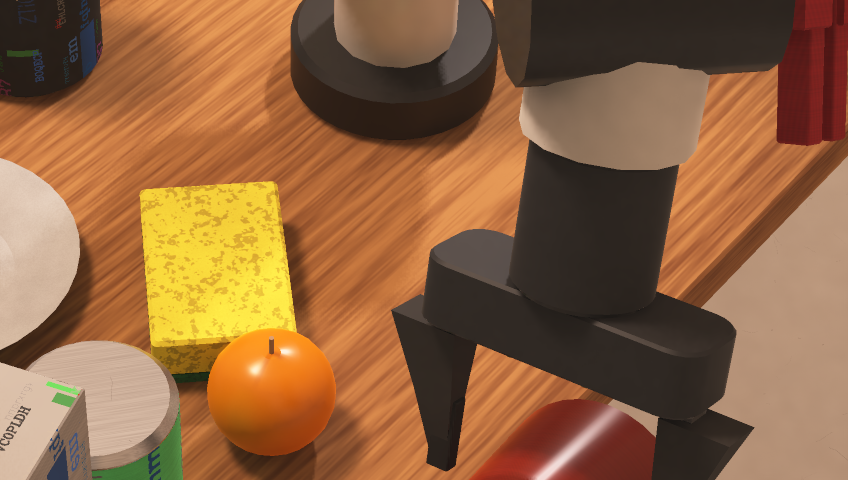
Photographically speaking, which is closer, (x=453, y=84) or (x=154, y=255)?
(x=154, y=255)

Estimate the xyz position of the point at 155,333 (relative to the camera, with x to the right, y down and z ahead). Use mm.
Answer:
(-131, 46, 1212)

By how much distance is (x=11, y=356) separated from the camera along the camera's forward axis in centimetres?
123.8

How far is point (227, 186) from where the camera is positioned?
4.217ft

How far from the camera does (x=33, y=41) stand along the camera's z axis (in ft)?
4.381

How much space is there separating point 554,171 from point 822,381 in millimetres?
1418

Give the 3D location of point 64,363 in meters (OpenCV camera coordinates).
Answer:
(-0.158, 0.054, 1.091)

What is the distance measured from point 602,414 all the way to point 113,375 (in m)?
0.219

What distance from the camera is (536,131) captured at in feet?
3.019

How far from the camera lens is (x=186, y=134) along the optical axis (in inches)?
53.37

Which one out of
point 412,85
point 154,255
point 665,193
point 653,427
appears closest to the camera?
point 665,193

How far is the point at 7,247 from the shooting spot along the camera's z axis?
1.285 meters

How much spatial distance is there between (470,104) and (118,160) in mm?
194

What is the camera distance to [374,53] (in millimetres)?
1344

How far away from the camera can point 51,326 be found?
49.35 inches

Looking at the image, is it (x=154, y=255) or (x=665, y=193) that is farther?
(x=154, y=255)

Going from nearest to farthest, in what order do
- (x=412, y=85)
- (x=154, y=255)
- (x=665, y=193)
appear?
(x=665, y=193)
(x=154, y=255)
(x=412, y=85)

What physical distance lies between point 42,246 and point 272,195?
12.1 cm

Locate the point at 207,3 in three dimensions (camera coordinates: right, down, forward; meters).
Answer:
(-0.125, -0.137, 1.433)

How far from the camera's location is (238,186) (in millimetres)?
1286

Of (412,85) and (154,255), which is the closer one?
(154,255)

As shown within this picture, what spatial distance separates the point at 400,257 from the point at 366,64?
11.8 cm

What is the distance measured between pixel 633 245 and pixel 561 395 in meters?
0.315
